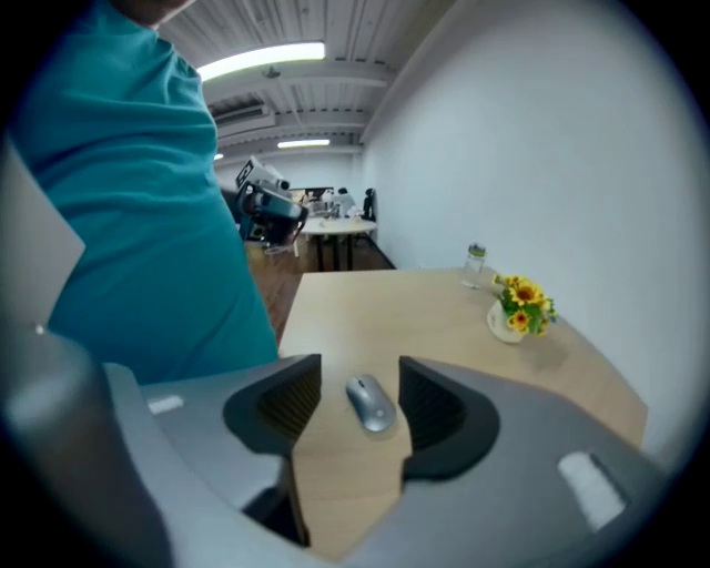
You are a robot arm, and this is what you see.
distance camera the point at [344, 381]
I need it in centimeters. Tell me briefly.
The point at [344, 381] is at a depth of 29.4 cm.
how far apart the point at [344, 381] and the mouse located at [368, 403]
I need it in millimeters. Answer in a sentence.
The mouse located at [368, 403] lies at a distance from the point at [344, 381] of about 72 mm.
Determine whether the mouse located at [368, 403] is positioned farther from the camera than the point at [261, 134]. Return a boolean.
False
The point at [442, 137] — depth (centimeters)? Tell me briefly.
The point at [442, 137] sits 102.5 cm from the camera.
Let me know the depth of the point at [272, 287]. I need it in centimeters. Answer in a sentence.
The distance between the lens and the point at [272, 287] is 199.1 cm.
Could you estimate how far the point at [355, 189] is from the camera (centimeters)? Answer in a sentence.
In camera coordinates, the point at [355, 189] has a depth of 437.6 cm.
